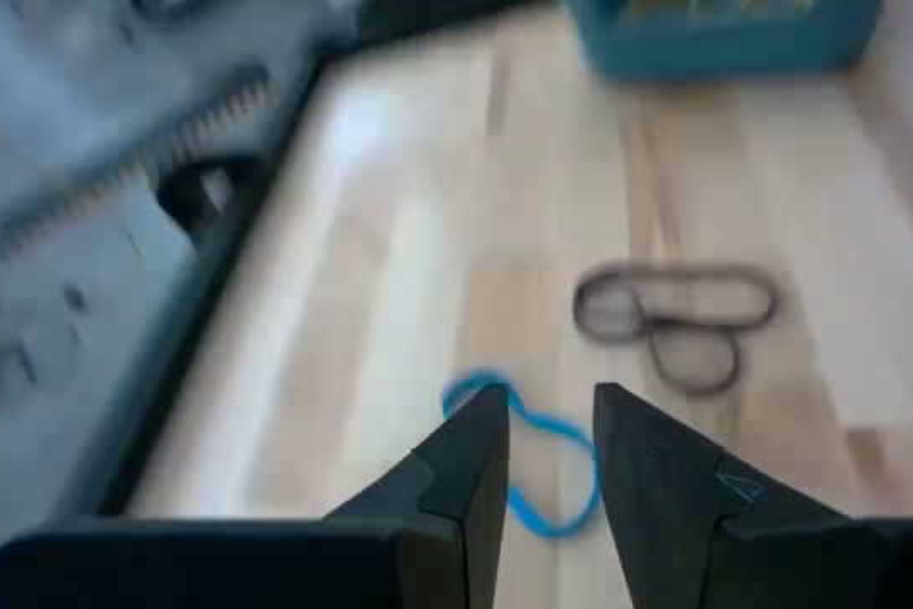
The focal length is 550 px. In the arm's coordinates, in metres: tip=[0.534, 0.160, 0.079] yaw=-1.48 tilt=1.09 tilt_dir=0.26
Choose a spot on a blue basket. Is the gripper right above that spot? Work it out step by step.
Blue basket: at (672, 48)
Spot straight below the gripper: (619, 534)
Error right in the picture ~ 0.063 m
Error up in the picture ~ 0.213 m
Picture right, in the arm's axes = (cos(yaw), sin(yaw)) = (cos(-1.48), sin(-1.48)) = (0.091, -0.996)
Picture up, in the arm's axes = (-sin(yaw), cos(yaw)) = (0.996, 0.091)
Move = error right * picture right + error up * picture up = 0.063 * (0.091, -0.996) + 0.213 * (0.996, 0.091) = (0.218, -0.043) m
New position = tip + move = (0.534, 0.160) + (0.218, -0.043) = (0.752, 0.117) m
Length of the move = sqrt(0.218**2 + (-0.043)**2) = 0.222 m
Lined up (within 0.02 m)? 0.222 >= 0.02, so no
